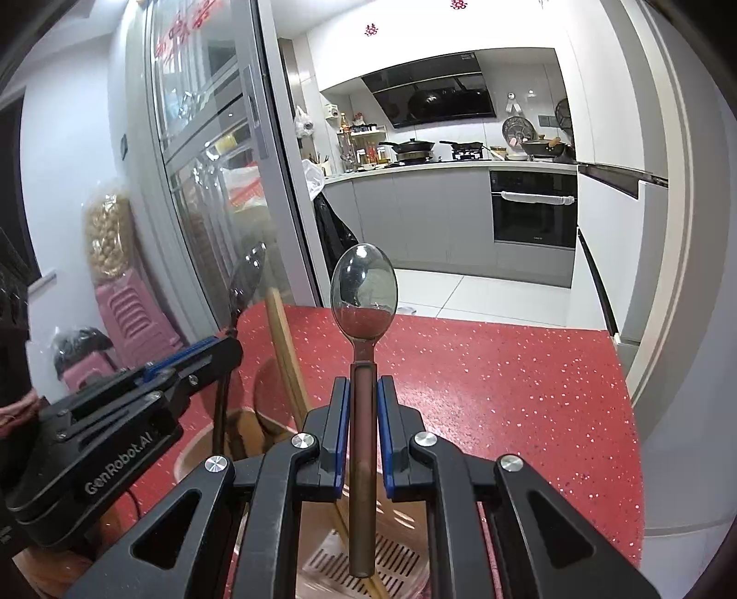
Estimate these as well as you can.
Does point (439, 176) appear closer to the camera than the pinkish translucent holder at (322, 530) in this picture? Return JSON.
Answer:
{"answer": false}
From where the camera stands, is point (464, 308) or the like spoon at (364, 286) closer? Return JSON.
Answer:
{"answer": "like spoon at (364, 286)"}
If I'm looking through this camera, how far away is point (211, 394) in inches? Return JSON.
Answer:
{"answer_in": 6.4}
I'd like the distance from the camera to point (146, 152). (Unit: inches) Return JSON.
Answer:
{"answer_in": 28.8}
So how far away from us is point (385, 373) in this picture in inches? Return JSON.
Answer:
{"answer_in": 15.1}
Is point (282, 237) further back in the scene than point (156, 311)? Return JSON.
Answer:
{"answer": false}
how far is it the pinkish translucent holder at (322, 530) to the like spoon at (364, 286)
(Unit: inches) Return JSON.
Answer:
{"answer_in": 7.5}
